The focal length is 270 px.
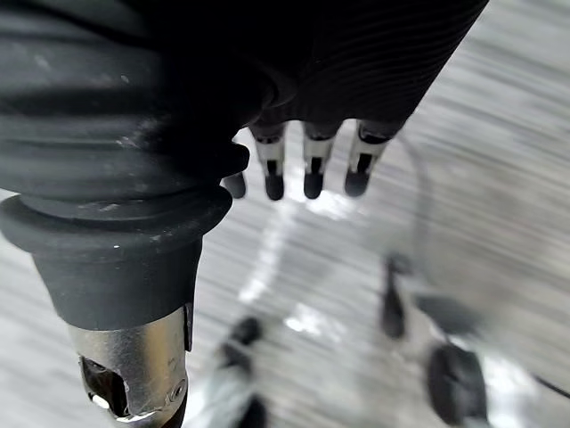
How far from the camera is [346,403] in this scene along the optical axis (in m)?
0.554

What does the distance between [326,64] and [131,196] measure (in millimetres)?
54

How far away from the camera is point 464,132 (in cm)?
60.1

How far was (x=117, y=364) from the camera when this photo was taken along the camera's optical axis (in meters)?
0.077

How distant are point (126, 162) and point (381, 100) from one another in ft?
0.231

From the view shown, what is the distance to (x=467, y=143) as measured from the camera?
0.599m

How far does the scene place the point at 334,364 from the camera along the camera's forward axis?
22.13 inches

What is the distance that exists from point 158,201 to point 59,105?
2.5cm

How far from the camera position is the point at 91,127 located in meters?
0.048

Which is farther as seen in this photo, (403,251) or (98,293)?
(403,251)

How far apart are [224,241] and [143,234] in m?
0.538

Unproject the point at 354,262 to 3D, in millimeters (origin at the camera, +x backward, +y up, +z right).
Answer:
(-580, -76, 160)

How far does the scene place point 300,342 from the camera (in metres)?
0.568

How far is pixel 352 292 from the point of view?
572 millimetres

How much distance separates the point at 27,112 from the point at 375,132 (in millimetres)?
103

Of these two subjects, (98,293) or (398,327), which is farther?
(398,327)

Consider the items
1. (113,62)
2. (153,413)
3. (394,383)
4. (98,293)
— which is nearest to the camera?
(113,62)

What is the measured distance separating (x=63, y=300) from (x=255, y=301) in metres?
0.531

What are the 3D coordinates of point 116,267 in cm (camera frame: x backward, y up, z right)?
(-6.3, -0.9, -3.8)

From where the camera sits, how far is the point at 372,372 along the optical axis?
1.827ft

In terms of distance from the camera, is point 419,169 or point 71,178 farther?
point 419,169

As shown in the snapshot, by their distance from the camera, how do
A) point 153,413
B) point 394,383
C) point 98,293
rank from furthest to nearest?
point 394,383 → point 153,413 → point 98,293

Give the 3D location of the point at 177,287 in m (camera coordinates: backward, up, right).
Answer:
(-0.077, -0.017, -0.029)
